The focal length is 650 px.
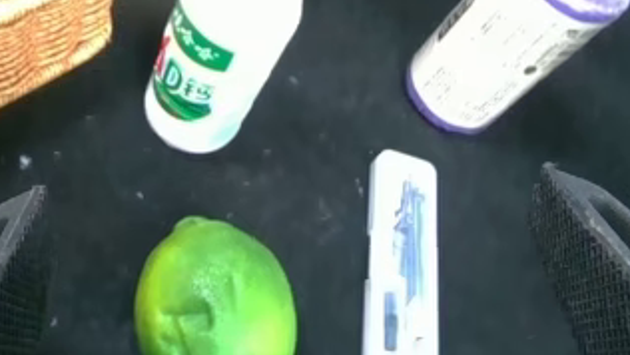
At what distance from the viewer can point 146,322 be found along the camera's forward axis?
243mm

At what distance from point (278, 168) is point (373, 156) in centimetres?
6.2

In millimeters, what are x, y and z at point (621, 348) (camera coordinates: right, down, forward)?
(45, 25, 100)

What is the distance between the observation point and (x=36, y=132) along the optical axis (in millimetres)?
302

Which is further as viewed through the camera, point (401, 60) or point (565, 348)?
point (401, 60)

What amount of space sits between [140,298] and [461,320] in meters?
0.18

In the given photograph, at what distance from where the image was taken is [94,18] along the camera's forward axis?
31.4 centimetres

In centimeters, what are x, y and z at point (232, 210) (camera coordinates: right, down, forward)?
(-4.3, 1.7, 32.6)

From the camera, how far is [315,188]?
1.161ft

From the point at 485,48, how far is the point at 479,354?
0.16 m

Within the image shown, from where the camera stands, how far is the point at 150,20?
14.18 inches

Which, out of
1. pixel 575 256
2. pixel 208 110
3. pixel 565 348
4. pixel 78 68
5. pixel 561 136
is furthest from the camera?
pixel 561 136

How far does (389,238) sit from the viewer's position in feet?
1.14

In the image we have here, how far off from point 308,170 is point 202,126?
0.07 metres

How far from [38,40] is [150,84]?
0.06 metres

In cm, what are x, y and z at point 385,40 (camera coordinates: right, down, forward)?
(4.4, -8.7, 42.9)

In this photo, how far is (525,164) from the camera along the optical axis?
1.408ft

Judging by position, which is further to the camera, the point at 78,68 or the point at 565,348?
the point at 565,348

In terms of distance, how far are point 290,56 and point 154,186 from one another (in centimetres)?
12.5

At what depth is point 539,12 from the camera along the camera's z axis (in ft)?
1.10

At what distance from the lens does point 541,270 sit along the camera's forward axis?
393 millimetres

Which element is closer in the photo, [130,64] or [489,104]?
[130,64]

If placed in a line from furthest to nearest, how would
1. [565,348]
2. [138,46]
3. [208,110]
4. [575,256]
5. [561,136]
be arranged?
1. [561,136]
2. [565,348]
3. [138,46]
4. [208,110]
5. [575,256]
